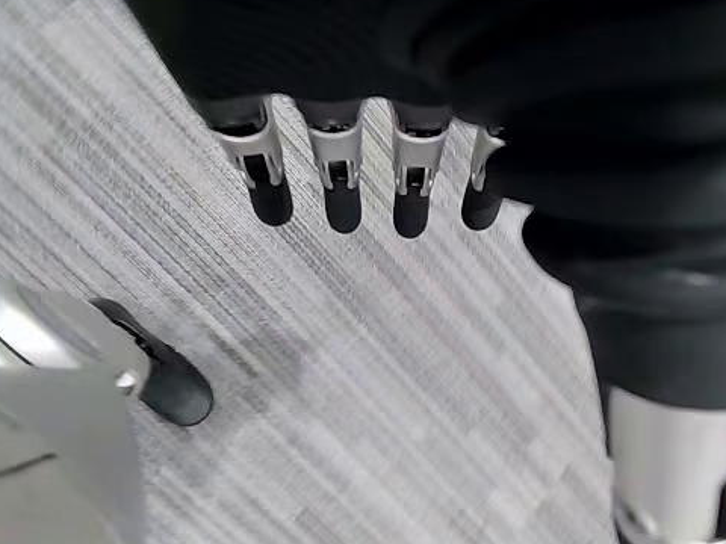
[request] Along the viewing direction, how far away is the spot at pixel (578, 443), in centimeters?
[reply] 71.7 centimeters
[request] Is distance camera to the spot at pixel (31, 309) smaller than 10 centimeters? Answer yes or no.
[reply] no
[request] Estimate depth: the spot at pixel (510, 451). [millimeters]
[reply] 686 millimeters
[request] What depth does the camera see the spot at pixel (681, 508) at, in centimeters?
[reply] 6.4 centimeters
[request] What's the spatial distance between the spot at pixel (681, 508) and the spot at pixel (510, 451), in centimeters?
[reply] 69.0 centimeters
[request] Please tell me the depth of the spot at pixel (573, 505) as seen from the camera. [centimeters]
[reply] 70.9 centimeters
